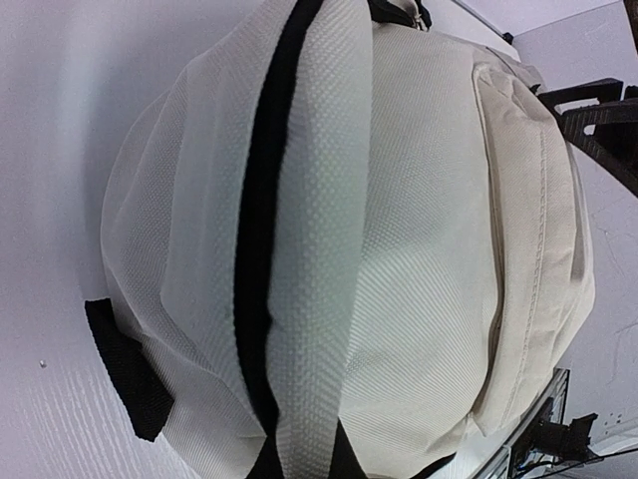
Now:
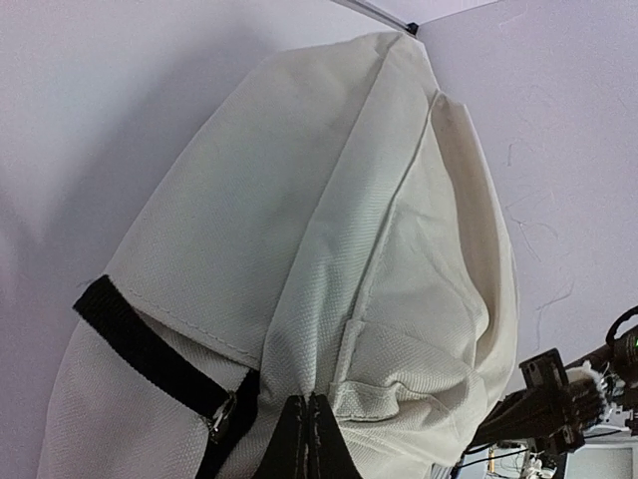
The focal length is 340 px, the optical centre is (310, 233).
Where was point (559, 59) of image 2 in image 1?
out of view
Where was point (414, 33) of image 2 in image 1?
[509, 42]
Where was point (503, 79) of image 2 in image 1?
hidden
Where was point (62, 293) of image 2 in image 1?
[184, 64]
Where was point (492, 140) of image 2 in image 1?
hidden
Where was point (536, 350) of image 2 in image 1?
[610, 381]
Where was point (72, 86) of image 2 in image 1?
out of view
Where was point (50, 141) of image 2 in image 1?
out of view
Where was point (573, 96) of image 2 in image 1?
out of view
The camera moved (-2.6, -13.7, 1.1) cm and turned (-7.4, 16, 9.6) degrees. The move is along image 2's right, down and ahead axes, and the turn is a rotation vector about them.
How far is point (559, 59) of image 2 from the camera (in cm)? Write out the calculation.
In image 1: out of view, so can't triangulate
Depth by eye ≈ 45.7 cm
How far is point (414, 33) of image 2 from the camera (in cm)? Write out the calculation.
In image 1: (509, 42)
Lens distortion: too large to triangulate
Depth by eye ≈ 60.1 cm
